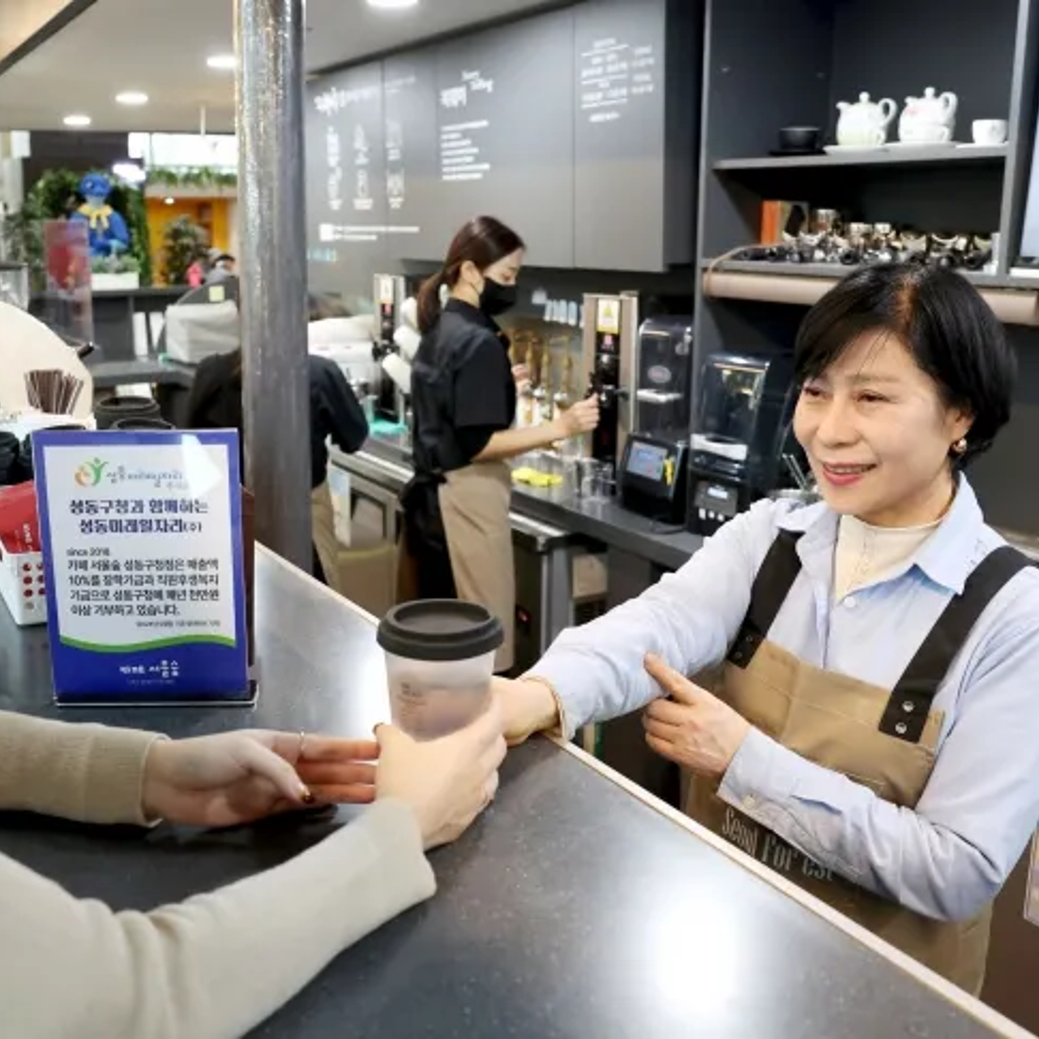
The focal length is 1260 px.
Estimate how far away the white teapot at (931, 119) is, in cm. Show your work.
Edge pixels: (898, 121), (955, 121)
Physical size ~ 13.2 cm
Apparent size = 955 - 898 = 57 px
Depth = focal length * physical size / apparent size = 1260 * 13.2 / 57 = 291.8 cm
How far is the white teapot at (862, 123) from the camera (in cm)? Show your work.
Edge pixels: (836, 109), (897, 109)
Physical size ~ 14.9 cm
Apparent size = 897 - 836 = 61 px
Depth = focal length * physical size / apparent size = 1260 * 14.9 / 61 = 307.8 cm
